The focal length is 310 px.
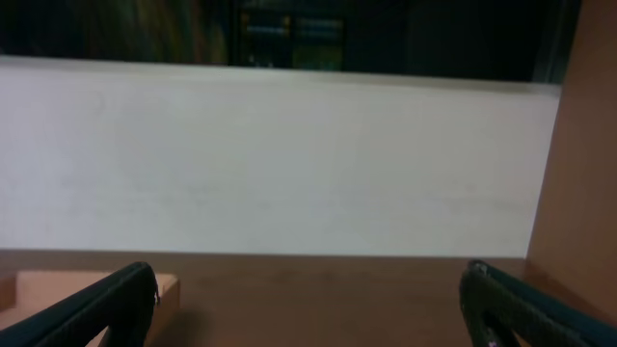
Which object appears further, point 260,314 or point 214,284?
point 214,284

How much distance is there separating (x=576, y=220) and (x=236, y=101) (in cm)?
67.9

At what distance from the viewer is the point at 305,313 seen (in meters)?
0.489

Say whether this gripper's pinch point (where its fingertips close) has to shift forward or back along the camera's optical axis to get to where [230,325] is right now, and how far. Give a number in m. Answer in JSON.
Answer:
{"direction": "forward", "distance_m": 0.360}

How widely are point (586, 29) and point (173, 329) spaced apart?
87.0cm

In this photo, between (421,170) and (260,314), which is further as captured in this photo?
(421,170)

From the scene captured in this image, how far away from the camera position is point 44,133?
58.9cm

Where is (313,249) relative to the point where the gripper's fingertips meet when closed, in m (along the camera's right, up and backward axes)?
(0.018, -0.130, -0.576)

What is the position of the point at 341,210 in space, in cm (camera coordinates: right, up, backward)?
(7.5, -8.0, -65.4)

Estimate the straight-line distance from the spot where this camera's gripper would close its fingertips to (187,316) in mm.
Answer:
452

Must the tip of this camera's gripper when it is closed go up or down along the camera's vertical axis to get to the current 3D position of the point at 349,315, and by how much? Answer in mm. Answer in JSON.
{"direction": "down", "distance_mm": 191}

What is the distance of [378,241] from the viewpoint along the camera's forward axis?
674 millimetres

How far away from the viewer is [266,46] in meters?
0.659

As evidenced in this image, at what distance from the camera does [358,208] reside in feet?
2.148

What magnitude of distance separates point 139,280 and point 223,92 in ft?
1.788

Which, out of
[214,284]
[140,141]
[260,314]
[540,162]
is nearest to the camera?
[260,314]

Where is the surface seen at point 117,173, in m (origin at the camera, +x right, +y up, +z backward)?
(-0.371, -0.002, -0.612)

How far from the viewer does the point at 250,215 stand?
2.119ft

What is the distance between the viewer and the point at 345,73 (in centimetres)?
60.4

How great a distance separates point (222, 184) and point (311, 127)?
21.2cm

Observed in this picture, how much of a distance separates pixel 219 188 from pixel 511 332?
59.7 cm

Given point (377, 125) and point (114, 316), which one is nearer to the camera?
point (114, 316)

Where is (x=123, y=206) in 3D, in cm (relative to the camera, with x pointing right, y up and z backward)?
(-36.7, -7.0, -62.8)

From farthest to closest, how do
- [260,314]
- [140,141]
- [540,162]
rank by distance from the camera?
[540,162], [140,141], [260,314]

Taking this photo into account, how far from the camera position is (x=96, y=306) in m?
0.070

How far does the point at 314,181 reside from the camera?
0.637 meters

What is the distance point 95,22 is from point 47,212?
0.386 m
